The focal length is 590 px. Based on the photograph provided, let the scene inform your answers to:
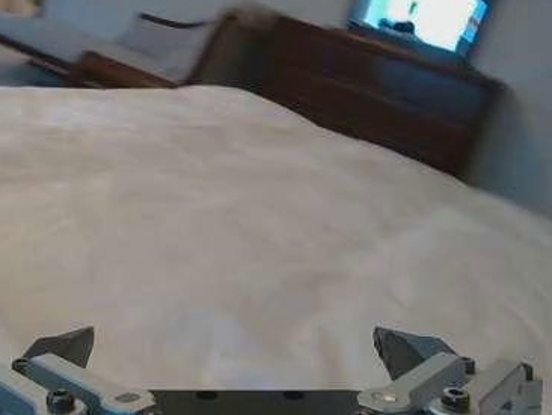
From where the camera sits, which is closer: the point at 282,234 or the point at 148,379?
the point at 148,379

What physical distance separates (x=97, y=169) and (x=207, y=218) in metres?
0.14

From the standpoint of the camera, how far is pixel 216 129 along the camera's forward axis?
100.8 centimetres

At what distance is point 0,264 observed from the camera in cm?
41.2

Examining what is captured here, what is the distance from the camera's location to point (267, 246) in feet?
1.96

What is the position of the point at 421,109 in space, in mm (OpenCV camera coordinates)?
(675, -460, 2860)

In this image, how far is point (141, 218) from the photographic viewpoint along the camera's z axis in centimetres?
55.9

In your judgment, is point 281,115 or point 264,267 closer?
point 264,267

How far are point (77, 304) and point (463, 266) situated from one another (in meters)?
0.47

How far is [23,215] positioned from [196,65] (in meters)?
2.64

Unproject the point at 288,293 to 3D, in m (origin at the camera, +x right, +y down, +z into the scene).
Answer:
(0.010, 0.075, 0.520)

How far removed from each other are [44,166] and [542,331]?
0.53 meters

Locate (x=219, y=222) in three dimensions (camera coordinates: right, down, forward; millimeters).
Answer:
(-60, 16, 616)

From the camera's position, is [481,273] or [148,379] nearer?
[148,379]

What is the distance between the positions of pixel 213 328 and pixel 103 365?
0.10 metres

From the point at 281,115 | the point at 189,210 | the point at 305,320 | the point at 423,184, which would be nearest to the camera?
the point at 305,320

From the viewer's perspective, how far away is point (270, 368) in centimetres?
41.4

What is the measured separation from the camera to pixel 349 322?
50.5 cm

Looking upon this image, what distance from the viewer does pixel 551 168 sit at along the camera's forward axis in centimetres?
313.1

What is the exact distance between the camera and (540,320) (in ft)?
2.09

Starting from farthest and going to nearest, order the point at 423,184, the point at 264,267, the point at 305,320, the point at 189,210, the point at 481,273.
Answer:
the point at 423,184, the point at 481,273, the point at 189,210, the point at 264,267, the point at 305,320

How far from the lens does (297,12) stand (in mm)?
3519

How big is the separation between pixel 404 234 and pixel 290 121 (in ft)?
2.11
